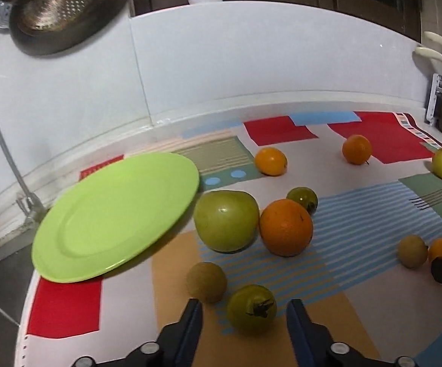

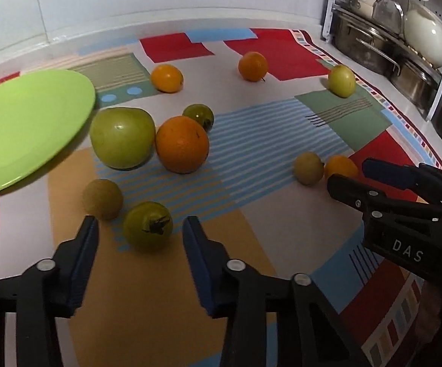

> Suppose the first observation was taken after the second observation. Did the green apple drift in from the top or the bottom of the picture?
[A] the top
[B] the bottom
A
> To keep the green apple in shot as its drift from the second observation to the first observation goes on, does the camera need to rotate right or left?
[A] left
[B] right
B
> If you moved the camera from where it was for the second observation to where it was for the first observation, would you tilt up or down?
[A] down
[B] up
B
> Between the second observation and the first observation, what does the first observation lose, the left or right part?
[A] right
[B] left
A
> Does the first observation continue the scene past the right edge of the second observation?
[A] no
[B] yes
A
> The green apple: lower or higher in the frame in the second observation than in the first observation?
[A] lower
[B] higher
B
